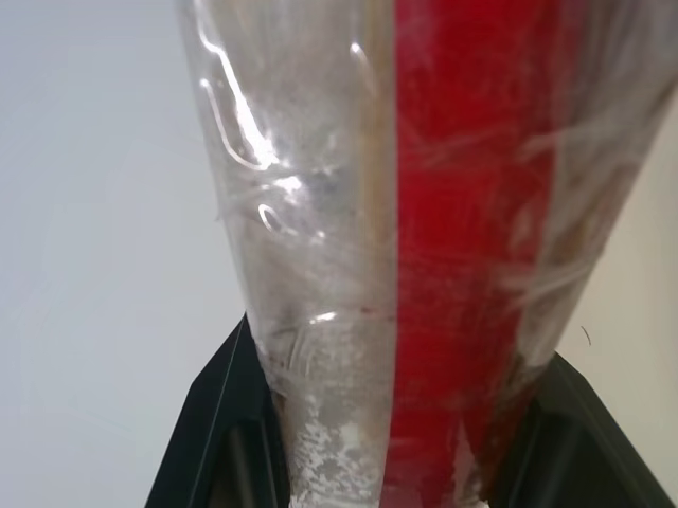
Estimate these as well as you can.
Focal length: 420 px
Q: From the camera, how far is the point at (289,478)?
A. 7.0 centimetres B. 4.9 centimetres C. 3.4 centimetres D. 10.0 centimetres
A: A.
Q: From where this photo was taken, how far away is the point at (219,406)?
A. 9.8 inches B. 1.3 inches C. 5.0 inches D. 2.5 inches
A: D.
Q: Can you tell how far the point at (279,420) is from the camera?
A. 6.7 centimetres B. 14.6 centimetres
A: A.
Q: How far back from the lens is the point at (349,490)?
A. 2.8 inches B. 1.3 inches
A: A.
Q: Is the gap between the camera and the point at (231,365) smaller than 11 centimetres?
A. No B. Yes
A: B.
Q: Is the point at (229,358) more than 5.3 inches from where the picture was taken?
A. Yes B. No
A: B.
